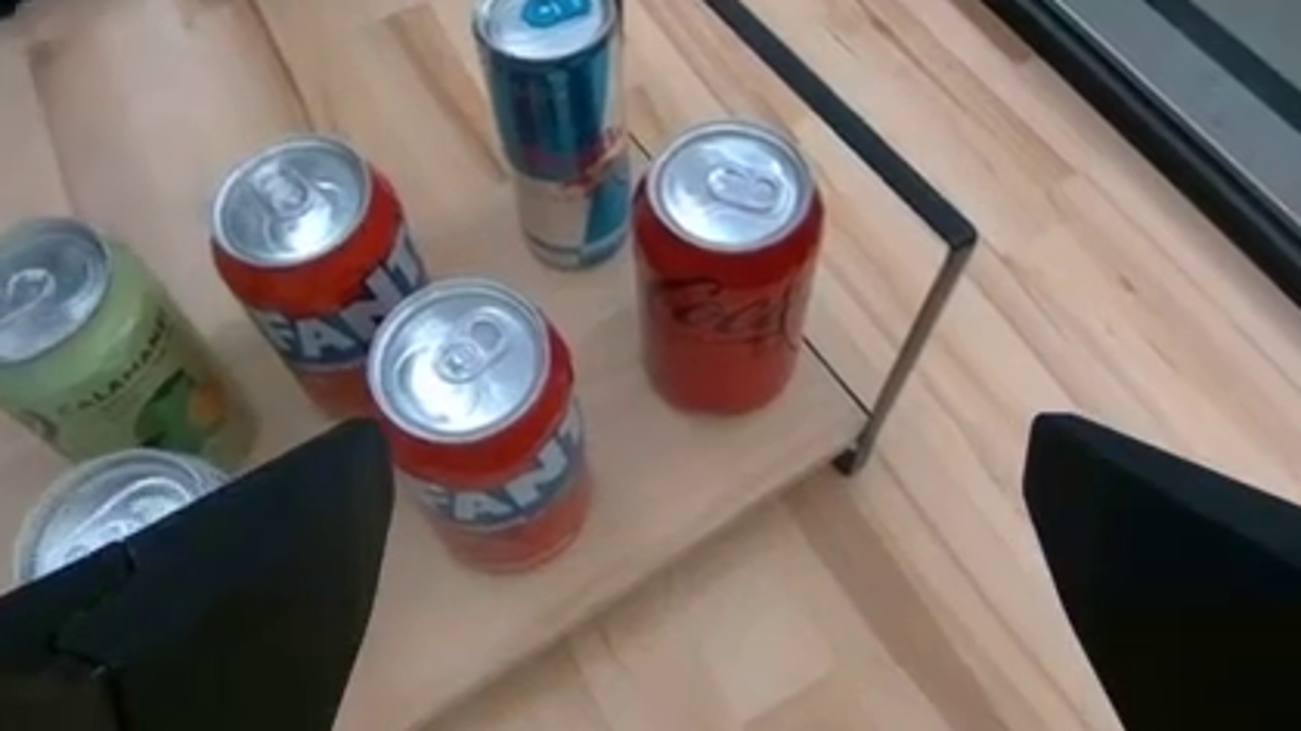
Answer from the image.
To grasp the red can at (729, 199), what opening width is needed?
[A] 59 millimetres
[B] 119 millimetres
A
